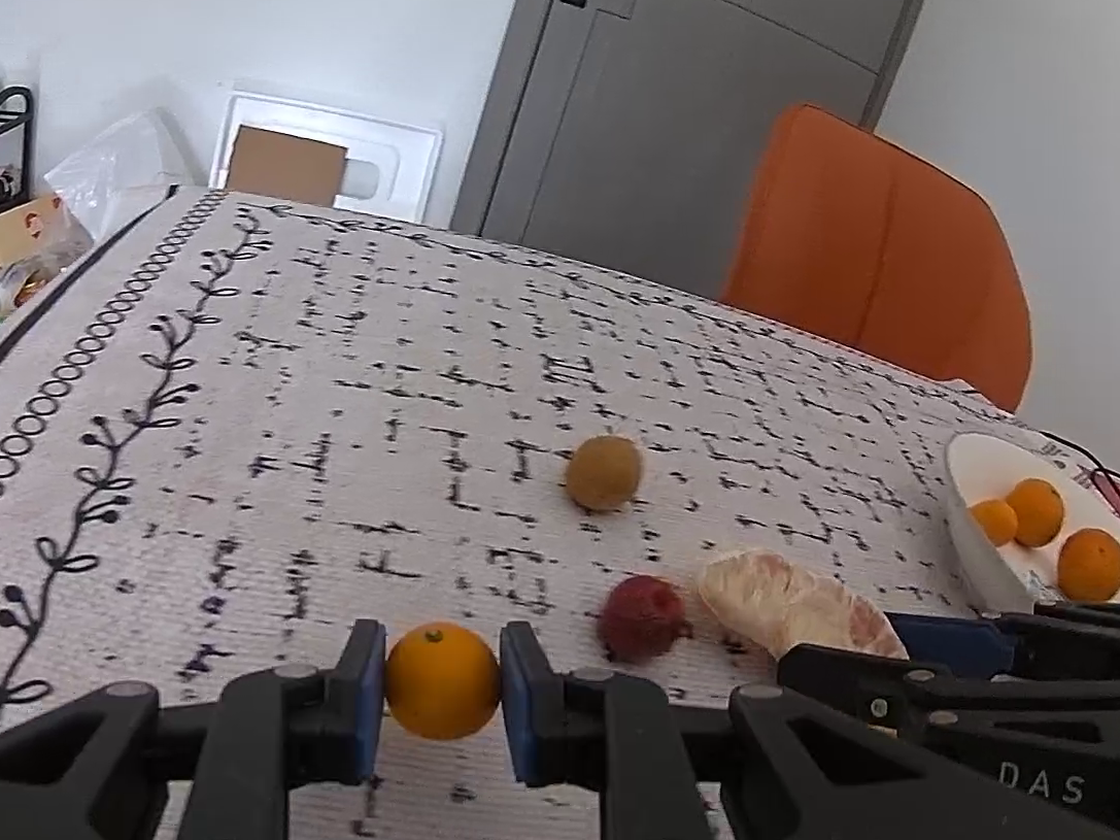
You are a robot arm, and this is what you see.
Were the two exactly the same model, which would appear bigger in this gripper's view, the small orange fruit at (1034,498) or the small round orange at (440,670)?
the small round orange
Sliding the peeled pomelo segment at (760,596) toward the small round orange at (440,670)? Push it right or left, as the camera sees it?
left
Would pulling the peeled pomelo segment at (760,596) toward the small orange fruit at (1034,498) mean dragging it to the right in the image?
yes
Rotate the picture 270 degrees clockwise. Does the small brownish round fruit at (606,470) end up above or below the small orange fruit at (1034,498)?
below
